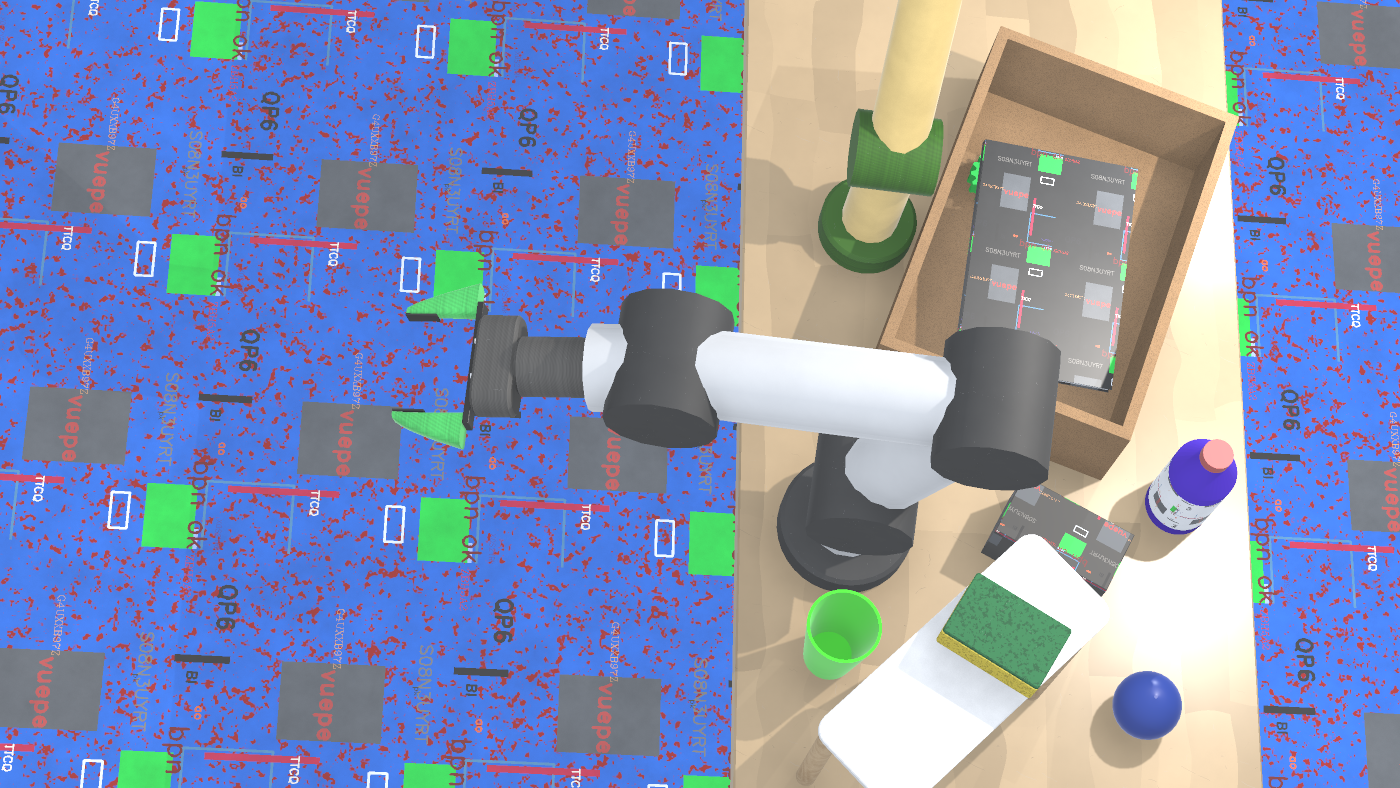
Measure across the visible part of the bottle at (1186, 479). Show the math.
True span ≈ 6.2 cm
Edges: (1167, 464), (1217, 505)
Span in the image = √((1217 - 1167)² + (505 - 464)²) = 65 px
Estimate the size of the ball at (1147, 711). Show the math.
True span ≈ 6.5 cm
Edges: (1147, 671), (1147, 739)
Span in the image = 739 - 671 = 68 px
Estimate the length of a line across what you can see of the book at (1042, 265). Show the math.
True span ≈ 16.2 cm
Edges: (968, 255), (1124, 276)
Span in the image = √((1124 - 968)² + (276 - 255)²) = 157 px
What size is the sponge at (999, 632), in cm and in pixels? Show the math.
True span ≈ 9.7 cm
Edges: (956, 606), (1051, 664)
Span in the image = √((1051 - 956)² + (664 - 606)²) = 111 px
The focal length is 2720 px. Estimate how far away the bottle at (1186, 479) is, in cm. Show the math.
Distance = focal length × true span / span in the image = 2720 × 6.2 / 65 = 259.4 cm
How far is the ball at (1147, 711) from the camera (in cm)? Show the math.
Distance = focal length × true span / span in the image = 2720 × 6.5 / 68 = 260.0 cm
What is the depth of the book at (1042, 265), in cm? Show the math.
Distance = focal length × true span / span in the image = 2720 × 16.2 / 157 = 280.7 cm
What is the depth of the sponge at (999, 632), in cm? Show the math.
Distance = focal length × true span / span in the image = 2720 × 9.7 / 111 = 237.7 cm
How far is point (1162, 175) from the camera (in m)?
2.878
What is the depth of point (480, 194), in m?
3.634
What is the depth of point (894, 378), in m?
2.339
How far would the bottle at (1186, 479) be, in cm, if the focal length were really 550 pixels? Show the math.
Distance = focal length × true span / span in the image = 550 × 6.2 / 65 = 52.5 cm
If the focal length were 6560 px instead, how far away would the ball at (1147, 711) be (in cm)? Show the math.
Distance = focal length × true span / span in the image = 6560 × 6.5 / 68 = 627.1 cm
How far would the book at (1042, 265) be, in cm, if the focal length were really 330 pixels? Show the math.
Distance = focal length × true span / span in the image = 330 × 16.2 / 157 = 34.1 cm
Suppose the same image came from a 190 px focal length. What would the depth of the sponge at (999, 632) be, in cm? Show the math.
Distance = focal length × true span / span in the image = 190 × 9.7 / 111 = 16.6 cm
